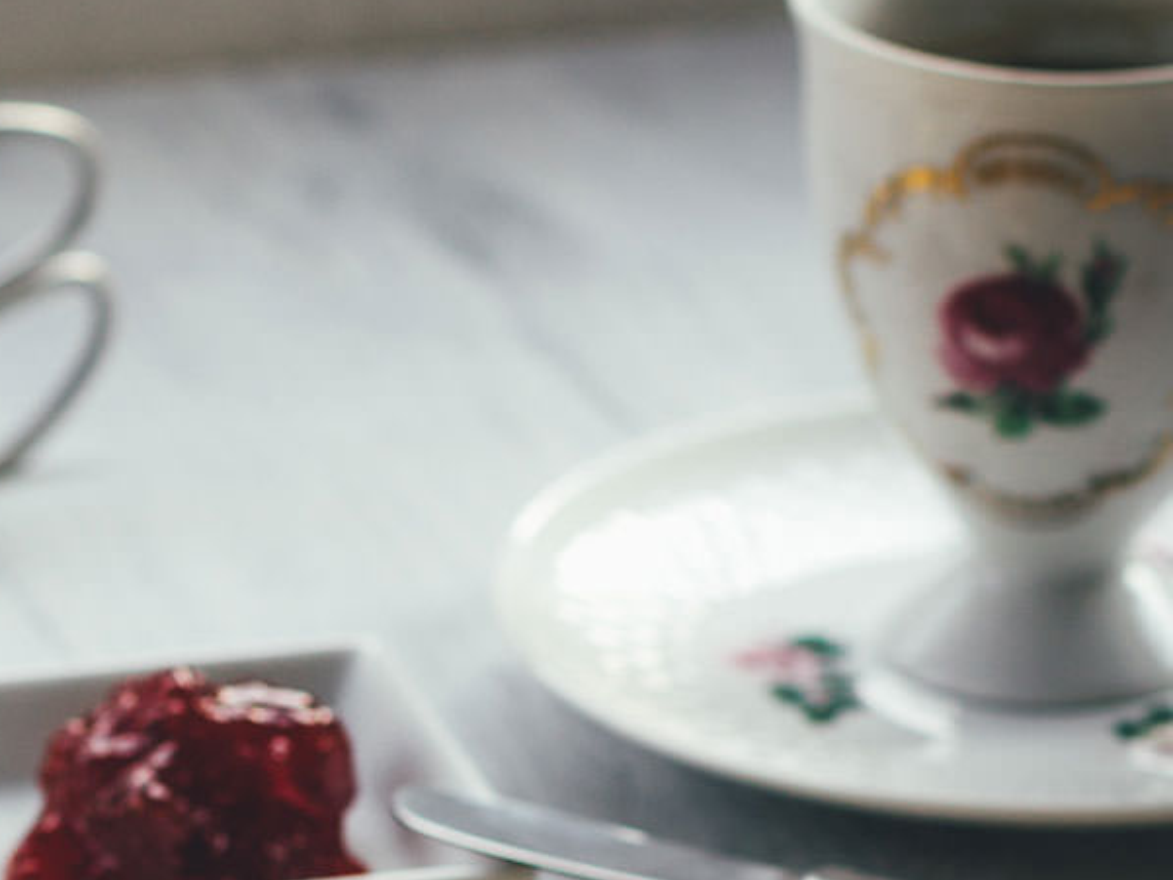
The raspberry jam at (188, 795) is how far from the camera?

24.1 in

